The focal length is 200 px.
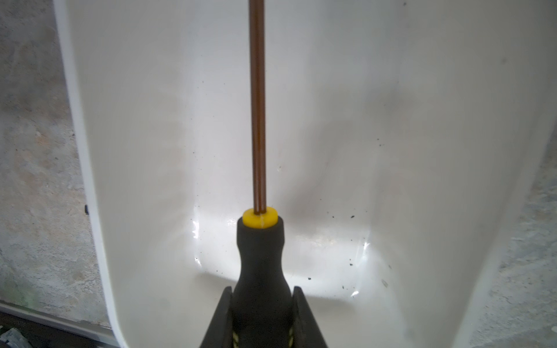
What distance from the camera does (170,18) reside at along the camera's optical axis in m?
0.118

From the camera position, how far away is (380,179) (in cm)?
12.8

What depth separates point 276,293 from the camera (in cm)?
7.7

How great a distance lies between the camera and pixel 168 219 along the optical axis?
0.144 m

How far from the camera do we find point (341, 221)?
0.468ft

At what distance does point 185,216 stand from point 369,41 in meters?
0.166

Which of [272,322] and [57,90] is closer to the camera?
[272,322]

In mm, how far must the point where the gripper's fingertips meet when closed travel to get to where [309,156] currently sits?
81

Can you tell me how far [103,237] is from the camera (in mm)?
108

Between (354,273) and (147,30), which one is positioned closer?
(147,30)

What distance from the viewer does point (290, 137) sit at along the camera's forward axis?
5.36 inches

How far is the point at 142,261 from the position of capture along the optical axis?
13.0 cm

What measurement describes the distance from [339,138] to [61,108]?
0.795 feet

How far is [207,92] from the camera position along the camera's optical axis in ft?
0.442

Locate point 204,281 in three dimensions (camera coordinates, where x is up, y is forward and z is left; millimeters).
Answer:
(-85, 172, 61)

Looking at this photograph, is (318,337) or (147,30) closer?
(318,337)

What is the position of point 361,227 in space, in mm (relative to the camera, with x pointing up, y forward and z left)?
(-33, 140, -63)

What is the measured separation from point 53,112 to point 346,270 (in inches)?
11.31

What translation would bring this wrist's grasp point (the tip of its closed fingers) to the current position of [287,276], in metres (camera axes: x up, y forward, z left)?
(-0.026, 0.067, -0.011)

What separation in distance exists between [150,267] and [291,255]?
102 mm

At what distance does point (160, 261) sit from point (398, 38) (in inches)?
7.91

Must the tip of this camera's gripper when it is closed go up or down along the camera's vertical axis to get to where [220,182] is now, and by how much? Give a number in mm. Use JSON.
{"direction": "up", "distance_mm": 47}

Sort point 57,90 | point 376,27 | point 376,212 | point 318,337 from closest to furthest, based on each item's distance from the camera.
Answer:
point 318,337 < point 376,27 < point 376,212 < point 57,90

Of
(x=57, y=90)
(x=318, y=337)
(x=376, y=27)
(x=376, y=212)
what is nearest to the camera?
(x=318, y=337)

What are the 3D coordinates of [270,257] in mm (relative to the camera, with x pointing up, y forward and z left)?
(-30, 78, 1)

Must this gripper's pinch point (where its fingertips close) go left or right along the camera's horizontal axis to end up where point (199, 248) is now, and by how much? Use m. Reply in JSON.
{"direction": "left", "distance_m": 0.064}

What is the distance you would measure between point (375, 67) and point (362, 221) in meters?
0.093
